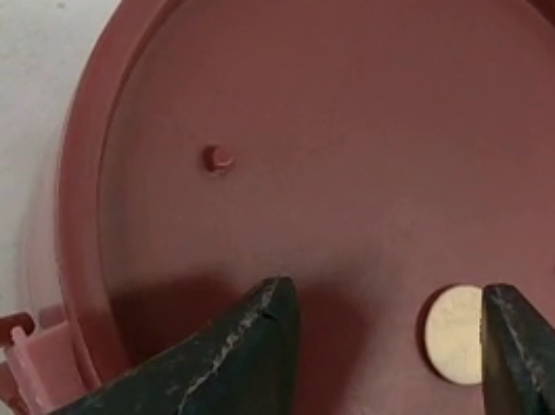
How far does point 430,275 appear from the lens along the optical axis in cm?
17.4

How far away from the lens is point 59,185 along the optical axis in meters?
0.143

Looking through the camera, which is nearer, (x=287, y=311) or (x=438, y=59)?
(x=287, y=311)

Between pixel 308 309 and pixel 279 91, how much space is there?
0.144ft

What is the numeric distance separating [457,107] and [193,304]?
73 mm

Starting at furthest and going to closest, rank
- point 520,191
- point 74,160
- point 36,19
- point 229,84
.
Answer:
point 36,19 > point 520,191 > point 229,84 > point 74,160

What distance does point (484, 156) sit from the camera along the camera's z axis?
18.3 centimetres

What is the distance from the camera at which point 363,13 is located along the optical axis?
0.176 metres

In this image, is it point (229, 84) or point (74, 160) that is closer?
point (74, 160)

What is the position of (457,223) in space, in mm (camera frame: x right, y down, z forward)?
(40, 3, 178)

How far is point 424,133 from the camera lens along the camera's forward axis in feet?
0.585

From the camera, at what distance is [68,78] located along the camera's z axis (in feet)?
0.945

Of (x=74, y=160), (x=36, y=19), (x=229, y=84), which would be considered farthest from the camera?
(x=36, y=19)

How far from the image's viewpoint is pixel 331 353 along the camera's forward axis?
0.164m

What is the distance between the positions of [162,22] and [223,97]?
18 mm

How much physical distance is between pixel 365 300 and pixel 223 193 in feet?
0.118

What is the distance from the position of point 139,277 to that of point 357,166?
5.0 cm

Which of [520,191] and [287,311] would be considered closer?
[287,311]

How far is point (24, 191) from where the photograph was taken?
27.8cm

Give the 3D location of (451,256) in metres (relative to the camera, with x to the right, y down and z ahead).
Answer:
(0.038, 0.011, 0.177)

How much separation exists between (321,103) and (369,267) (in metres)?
0.035

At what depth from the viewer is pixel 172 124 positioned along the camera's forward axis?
159mm

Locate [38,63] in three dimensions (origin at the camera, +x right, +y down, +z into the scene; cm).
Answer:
(-7.7, -4.7, 28.6)
